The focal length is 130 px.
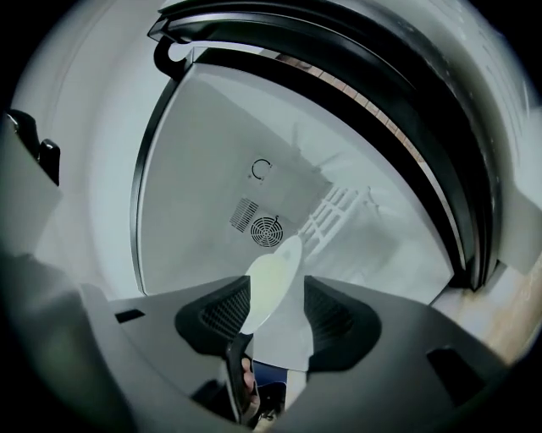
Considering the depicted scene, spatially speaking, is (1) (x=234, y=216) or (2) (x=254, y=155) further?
(1) (x=234, y=216)

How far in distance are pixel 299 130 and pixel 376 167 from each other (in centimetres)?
6.7

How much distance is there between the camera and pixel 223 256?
35.5 cm

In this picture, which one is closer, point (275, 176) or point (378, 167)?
point (378, 167)

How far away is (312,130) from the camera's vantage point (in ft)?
0.277

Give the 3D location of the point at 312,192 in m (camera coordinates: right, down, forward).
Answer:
(0.086, -0.050, 0.277)

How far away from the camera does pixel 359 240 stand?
0.289 metres

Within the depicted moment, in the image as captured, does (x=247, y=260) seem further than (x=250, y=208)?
Yes

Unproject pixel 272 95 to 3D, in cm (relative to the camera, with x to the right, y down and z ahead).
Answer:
(-0.1, -8.3, 7.0)

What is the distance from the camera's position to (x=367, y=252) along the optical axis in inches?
10.85

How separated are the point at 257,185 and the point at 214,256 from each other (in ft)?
0.812

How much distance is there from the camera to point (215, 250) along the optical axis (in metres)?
0.354

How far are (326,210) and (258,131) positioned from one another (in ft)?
0.453

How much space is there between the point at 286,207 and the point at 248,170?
12.2cm

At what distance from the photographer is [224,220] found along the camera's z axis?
322 mm

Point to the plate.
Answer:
(271, 283)

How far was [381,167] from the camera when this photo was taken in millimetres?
69

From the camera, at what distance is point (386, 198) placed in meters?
0.095
